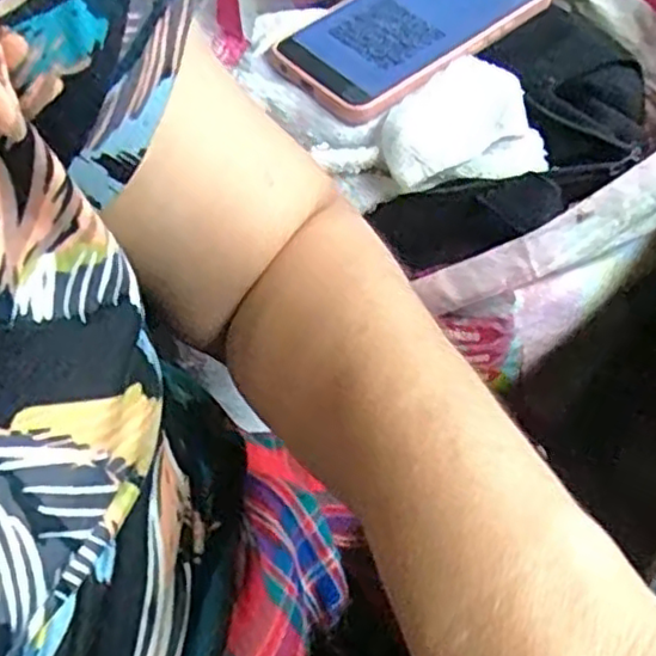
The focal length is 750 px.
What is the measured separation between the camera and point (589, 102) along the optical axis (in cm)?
41.0

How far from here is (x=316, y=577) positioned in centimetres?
36.9

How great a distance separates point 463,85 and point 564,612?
33.4 cm

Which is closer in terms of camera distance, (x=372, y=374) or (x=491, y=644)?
(x=491, y=644)

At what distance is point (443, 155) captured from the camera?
0.372m

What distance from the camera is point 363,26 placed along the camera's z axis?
444 millimetres

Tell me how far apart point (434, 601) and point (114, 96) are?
0.163 meters

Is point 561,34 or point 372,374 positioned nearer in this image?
point 372,374

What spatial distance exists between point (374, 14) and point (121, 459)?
12.67 inches

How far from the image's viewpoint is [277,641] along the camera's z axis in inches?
12.65

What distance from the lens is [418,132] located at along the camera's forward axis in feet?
1.263

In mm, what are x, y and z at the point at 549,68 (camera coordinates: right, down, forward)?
(123, -144, 418)

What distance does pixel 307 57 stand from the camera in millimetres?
426

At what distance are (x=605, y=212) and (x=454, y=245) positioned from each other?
0.078m

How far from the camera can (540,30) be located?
45.0 cm

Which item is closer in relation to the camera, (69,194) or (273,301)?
(69,194)

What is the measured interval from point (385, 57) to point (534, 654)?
358 millimetres

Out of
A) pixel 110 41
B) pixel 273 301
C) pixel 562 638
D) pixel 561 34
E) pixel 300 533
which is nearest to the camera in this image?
pixel 562 638

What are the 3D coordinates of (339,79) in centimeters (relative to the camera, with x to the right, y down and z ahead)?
(0.7, -13.6, 41.8)

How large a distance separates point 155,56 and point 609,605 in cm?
18.9

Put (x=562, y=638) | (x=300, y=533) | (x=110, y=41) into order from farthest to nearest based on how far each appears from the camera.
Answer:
(x=300, y=533) → (x=110, y=41) → (x=562, y=638)

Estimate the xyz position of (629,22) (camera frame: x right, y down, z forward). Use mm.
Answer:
(197, -200, 492)

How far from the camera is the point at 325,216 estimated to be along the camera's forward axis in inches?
11.35
